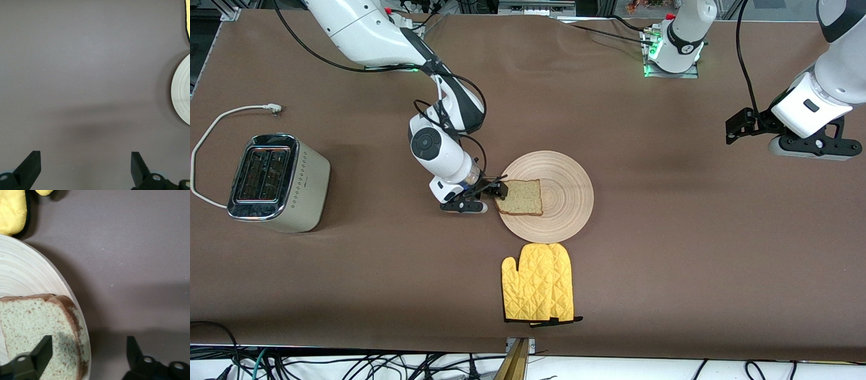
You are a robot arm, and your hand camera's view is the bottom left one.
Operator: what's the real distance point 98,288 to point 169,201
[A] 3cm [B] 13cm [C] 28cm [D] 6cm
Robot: [B] 13cm
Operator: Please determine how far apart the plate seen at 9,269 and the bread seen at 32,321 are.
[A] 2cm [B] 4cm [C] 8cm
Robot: [C] 8cm
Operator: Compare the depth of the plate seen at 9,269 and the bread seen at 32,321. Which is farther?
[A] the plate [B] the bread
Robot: [A] the plate
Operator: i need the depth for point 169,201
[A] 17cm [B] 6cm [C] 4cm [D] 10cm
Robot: [A] 17cm
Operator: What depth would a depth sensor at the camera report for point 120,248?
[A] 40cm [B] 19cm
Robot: [B] 19cm
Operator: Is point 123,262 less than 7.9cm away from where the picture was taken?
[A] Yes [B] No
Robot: [B] No
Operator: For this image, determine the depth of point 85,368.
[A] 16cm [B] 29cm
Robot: [A] 16cm
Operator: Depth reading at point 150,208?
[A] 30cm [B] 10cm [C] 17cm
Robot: [C] 17cm
